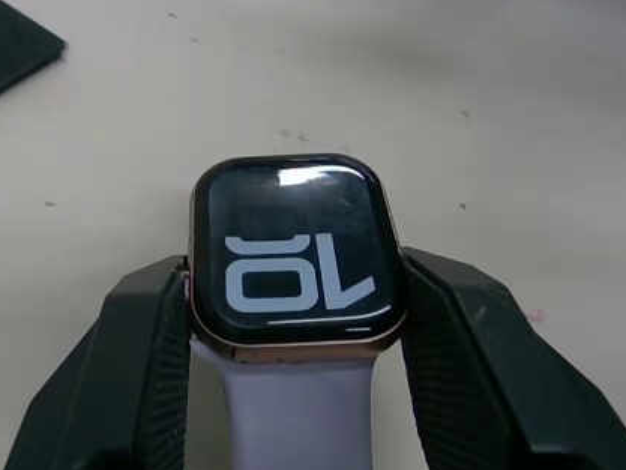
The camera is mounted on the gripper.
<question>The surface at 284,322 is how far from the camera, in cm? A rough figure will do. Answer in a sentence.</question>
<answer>The camera is separated from the surface at 284,322 by 9 centimeters.</answer>
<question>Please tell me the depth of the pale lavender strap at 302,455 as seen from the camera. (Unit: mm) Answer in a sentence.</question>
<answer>Relative to the camera, the pale lavender strap at 302,455 sits at a depth of 90 millimeters.</answer>
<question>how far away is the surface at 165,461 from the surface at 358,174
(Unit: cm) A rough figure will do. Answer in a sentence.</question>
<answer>Between the surface at 358,174 and the surface at 165,461, the distance is 6 centimeters.</answer>
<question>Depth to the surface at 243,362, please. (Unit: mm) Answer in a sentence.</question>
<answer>The surface at 243,362 appears at a camera distance of 90 millimeters.</answer>
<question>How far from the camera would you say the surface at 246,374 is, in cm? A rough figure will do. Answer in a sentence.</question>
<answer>The surface at 246,374 sits 9 centimeters from the camera.</answer>
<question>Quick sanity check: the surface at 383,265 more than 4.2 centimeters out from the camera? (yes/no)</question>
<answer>Yes</answer>
